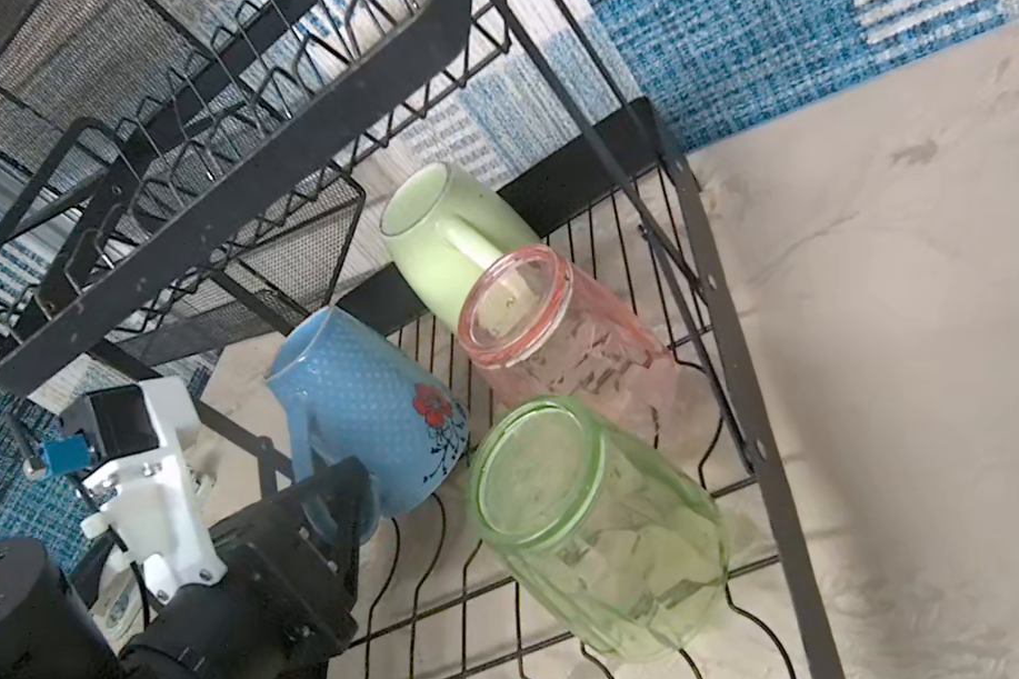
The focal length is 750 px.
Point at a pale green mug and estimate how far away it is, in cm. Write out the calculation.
Position in the image: (449, 228)
Edges: (405, 278), (493, 191)
Size in the image = sqrt((493 - 405)^2 + (278 - 191)^2) = 124 px
Real size: about 7.1 cm
Distance = focal length * real size / size in the image = 750 * 7.1 / 124 = 42.9 cm
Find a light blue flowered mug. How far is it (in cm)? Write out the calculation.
Position in the image: (368, 409)
Edges: (276, 357), (438, 485)
Size in the image = sqrt((438 - 276)^2 + (485 - 357)^2) = 206 px
Real size: about 11.4 cm
Distance = focal length * real size / size in the image = 750 * 11.4 / 206 = 41.5 cm
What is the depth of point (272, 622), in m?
0.330
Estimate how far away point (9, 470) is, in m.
0.768
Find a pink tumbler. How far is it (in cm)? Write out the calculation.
Position in the image: (552, 335)
Edges: (471, 289), (661, 420)
Size in the image = sqrt((661 - 471)^2 + (420 - 289)^2) = 231 px
Real size: about 11.5 cm
Distance = focal length * real size / size in the image = 750 * 11.5 / 231 = 37.3 cm
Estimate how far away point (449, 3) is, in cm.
23.6
